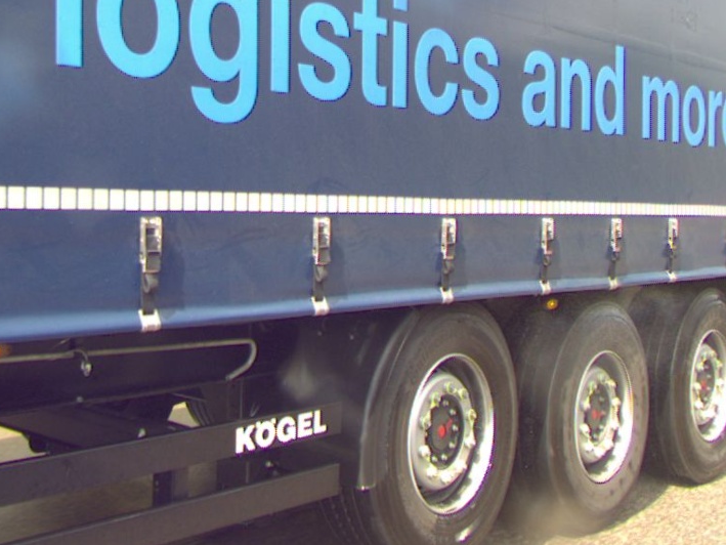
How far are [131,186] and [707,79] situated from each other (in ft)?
13.1

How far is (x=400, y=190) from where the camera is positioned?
3460 millimetres

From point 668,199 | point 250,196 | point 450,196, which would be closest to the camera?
point 250,196

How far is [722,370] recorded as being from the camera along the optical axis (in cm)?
634

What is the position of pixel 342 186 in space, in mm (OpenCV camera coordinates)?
(-71, -263, 3253)

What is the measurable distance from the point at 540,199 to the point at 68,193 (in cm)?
247

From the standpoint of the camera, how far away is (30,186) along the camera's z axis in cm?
229

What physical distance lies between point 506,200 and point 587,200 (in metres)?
0.68

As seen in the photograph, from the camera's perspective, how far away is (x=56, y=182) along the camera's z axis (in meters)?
2.34

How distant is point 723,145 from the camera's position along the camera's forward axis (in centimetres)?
594

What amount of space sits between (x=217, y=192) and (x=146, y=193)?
0.24 metres

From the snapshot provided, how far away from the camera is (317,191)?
3.13 meters

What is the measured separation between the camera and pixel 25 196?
7.51ft

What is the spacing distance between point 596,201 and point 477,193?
3.29 feet

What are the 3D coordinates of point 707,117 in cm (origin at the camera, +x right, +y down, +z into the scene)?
(170, -78, 570)

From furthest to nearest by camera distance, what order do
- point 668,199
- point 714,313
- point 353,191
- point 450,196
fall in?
point 714,313 → point 668,199 → point 450,196 → point 353,191

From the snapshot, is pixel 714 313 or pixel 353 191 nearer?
pixel 353 191

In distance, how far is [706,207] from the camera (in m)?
5.75

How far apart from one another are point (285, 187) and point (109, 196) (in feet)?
2.11

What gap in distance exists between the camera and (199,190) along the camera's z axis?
269 centimetres

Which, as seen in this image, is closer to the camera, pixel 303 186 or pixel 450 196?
pixel 303 186

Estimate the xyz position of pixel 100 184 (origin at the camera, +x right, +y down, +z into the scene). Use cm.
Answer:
(-64, -21, 245)

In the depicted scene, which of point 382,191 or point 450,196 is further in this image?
point 450,196
